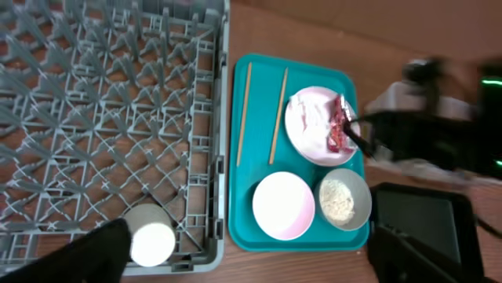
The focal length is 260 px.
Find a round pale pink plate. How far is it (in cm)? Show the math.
Position in the image: (283, 197)
Edges: (283, 172), (283, 240)
Apparent span = 240 - 172 = 68 px
True span ≈ 11.9 cm
Depth = focal length · true span / apparent span = 260 · 11.9 / 68 = 45.5 cm
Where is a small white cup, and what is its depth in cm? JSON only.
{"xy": [147, 218], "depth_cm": 34.1}
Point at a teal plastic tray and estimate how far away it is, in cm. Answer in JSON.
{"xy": [325, 238], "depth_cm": 51.3}
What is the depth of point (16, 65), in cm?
43.0
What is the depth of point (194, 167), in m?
0.473
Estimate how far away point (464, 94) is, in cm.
77.4
